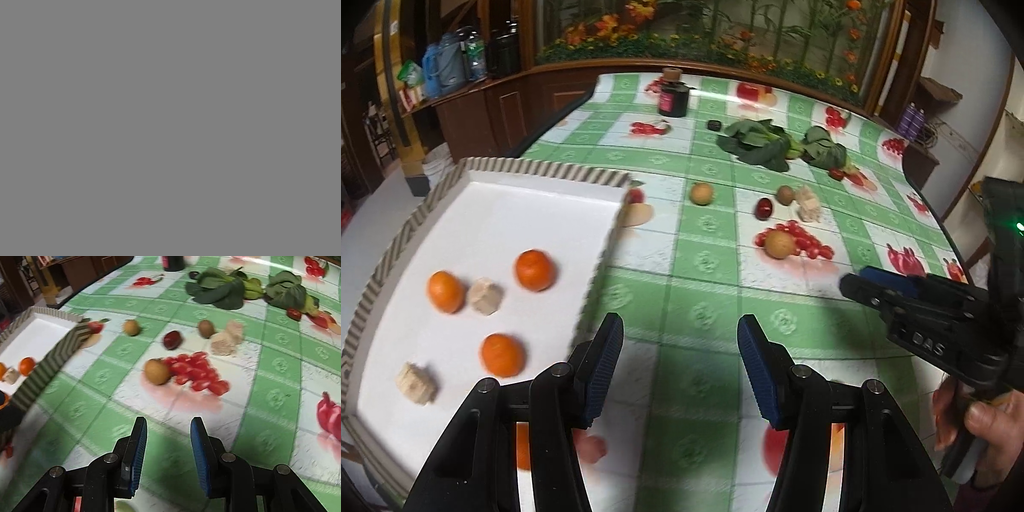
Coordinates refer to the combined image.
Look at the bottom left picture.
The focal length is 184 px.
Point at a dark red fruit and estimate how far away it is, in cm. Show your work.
Pixel: (172, 339)
Opposite edges: (162, 345), (182, 335)
Span in the image = sqrt((182 - 162)^2 + (345 - 335)^2) = 22 px
Actual span ≈ 2.7 cm
Depth = focal length * actual span / span in the image = 184 * 2.7 / 22 = 22.6 cm
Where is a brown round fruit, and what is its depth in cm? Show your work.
Pixel: (156, 370)
Opposite edges: (150, 359), (162, 384)
Span in the image = sqrt((162 - 150)^2 + (384 - 359)^2) = 28 px
Actual span ≈ 2.8 cm
Depth = focal length * actual span / span in the image = 184 * 2.8 / 28 = 18.4 cm
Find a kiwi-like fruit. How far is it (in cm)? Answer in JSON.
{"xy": [205, 329], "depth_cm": 22.0}
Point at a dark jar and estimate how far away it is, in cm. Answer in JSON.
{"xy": [172, 258], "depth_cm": 37.5}
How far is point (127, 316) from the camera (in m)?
0.295
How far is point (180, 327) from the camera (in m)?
0.254
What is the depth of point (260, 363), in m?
0.194
